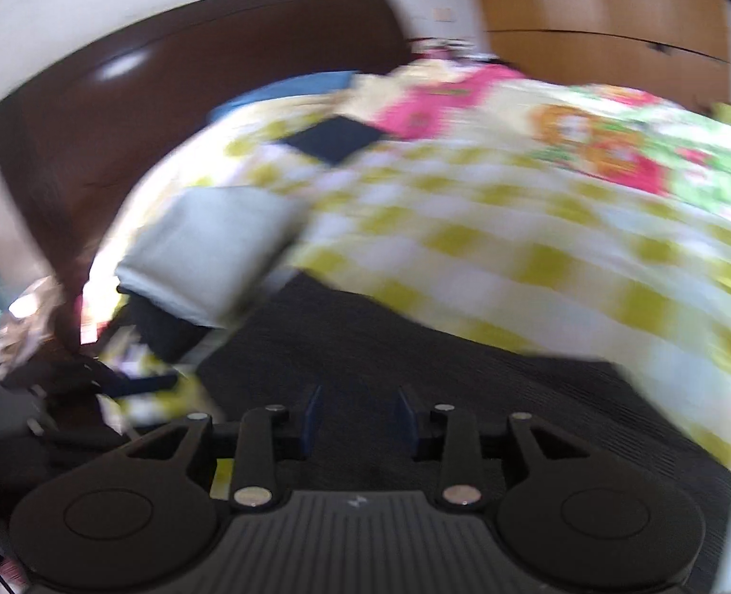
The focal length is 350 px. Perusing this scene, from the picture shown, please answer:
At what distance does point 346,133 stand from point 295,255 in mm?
453

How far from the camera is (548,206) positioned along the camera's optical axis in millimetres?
369

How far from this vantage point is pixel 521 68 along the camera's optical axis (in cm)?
177.3

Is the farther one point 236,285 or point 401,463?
point 236,285

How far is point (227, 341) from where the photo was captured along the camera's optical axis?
0.31m

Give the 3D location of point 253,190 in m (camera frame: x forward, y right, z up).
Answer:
(0.472, -0.160, 0.153)

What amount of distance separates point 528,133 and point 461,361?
64.1 cm

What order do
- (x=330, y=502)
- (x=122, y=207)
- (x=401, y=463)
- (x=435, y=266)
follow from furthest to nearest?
(x=122, y=207) → (x=435, y=266) → (x=401, y=463) → (x=330, y=502)

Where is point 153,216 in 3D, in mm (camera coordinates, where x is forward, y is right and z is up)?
(609, -426, 165)

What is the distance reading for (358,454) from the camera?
21.5cm

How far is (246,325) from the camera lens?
1.023 ft

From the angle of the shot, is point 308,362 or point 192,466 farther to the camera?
point 308,362

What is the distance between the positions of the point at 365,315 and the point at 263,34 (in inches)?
41.15

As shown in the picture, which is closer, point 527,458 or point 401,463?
point 527,458

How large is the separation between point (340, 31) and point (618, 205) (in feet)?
3.71

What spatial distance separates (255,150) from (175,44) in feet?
1.68

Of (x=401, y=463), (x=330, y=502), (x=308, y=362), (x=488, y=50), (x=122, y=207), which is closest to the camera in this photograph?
(x=330, y=502)

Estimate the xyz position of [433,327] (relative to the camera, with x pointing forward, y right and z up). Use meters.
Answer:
(0.300, 0.059, -0.026)

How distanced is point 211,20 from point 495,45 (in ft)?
6.11

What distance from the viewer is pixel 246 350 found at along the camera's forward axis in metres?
0.29

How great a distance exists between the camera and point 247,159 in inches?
24.95

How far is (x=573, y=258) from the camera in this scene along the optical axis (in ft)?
1.00

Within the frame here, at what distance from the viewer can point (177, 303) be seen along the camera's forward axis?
0.36 m
